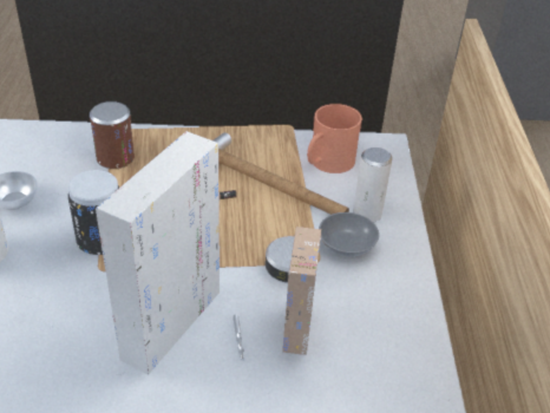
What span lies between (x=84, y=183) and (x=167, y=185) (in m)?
0.318

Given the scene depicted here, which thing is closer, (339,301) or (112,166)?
(339,301)

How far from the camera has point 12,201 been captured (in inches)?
50.43

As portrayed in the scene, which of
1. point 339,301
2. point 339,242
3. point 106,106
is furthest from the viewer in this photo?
point 106,106

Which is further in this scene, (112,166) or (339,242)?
(112,166)

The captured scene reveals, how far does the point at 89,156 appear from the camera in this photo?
1.450m

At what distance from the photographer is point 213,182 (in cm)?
102.2

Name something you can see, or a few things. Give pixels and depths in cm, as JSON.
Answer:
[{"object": "bowl", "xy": [13, 189], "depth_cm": 135.0}, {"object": "hammer", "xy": [275, 179], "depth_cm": 137.7}, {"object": "can", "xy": [372, 183], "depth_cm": 126.9}]

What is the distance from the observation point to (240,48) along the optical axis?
1.788m

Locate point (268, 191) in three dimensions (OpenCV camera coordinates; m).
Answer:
(-0.012, -0.028, 1.387)

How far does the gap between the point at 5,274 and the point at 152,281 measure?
1.191ft

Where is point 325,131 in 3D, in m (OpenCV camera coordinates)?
(0.093, -0.139, 1.387)

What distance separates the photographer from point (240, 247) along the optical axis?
1.267 meters

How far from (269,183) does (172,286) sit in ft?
1.360

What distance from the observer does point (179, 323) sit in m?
1.087

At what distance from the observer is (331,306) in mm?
1171

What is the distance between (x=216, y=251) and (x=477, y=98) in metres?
0.542

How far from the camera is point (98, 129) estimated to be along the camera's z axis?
1360mm
